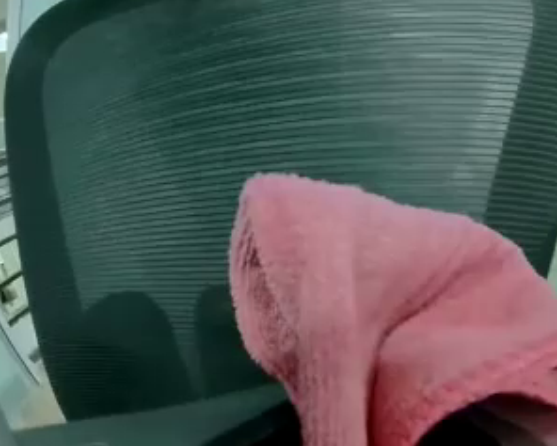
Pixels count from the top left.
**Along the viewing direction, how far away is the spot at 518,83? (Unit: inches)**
~5.0 inches.

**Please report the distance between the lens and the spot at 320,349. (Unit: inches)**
~2.4 inches.

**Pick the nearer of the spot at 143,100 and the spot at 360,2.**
The spot at 360,2.

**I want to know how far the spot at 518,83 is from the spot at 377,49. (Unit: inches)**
~3.8 inches.

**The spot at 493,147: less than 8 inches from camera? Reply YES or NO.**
YES.

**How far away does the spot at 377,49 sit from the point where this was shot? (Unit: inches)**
~6.3 inches.

